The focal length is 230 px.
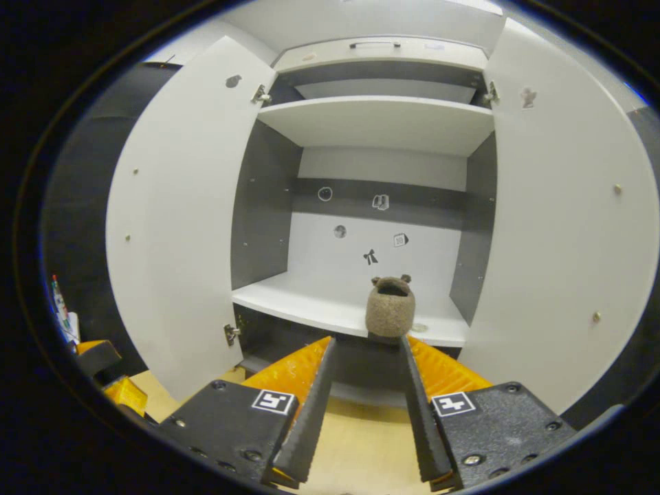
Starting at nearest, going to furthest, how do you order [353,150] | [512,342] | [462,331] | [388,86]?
1. [512,342]
2. [462,331]
3. [388,86]
4. [353,150]

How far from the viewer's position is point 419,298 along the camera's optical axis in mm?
522

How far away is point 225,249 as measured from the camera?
40.2 centimetres

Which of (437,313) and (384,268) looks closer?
(437,313)

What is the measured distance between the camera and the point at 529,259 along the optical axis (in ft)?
0.487

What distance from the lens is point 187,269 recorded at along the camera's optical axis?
1.028ft

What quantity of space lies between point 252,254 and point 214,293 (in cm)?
15.7

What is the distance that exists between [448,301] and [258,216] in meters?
0.527

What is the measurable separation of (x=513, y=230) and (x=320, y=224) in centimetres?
51.9

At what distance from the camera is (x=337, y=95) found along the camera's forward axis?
0.492m

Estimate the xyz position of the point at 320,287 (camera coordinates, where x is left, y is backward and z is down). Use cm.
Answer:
(2.7, -55.2, 11.5)

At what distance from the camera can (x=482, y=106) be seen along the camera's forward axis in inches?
10.06

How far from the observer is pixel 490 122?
249 millimetres

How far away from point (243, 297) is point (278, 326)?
257 millimetres

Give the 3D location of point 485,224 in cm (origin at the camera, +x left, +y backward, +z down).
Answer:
(-27.2, -31.9, -5.0)

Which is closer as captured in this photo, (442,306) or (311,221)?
(442,306)

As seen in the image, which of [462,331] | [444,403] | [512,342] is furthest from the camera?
[462,331]

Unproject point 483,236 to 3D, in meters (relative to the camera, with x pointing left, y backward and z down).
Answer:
(-0.271, -0.323, -0.025)

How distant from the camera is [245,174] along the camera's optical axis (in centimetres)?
42.3

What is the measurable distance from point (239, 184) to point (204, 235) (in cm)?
14.2

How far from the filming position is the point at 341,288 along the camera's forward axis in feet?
1.837

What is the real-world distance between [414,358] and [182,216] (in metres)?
0.366

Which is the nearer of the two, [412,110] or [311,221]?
[412,110]
